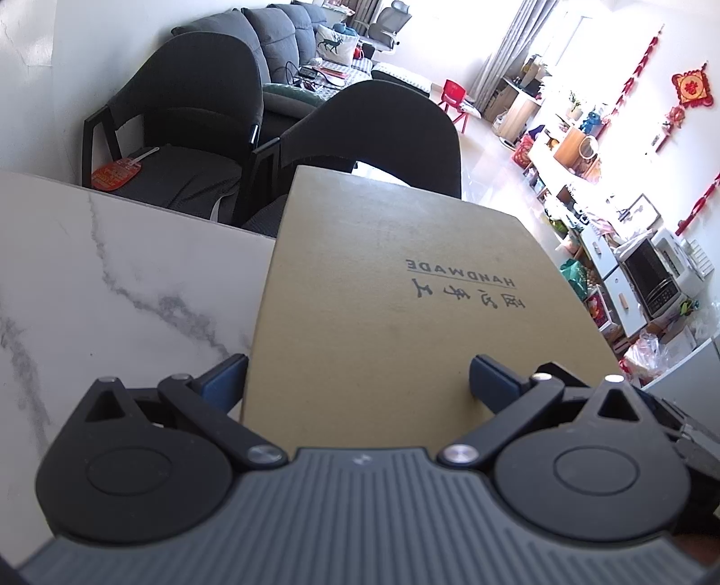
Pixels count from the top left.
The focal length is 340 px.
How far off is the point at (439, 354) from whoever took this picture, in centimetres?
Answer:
16.0 cm
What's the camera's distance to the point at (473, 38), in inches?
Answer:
131.6 in
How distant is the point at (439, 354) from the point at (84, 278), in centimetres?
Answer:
36.5 cm
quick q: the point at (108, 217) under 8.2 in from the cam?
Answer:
no
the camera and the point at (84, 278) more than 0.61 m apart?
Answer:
no
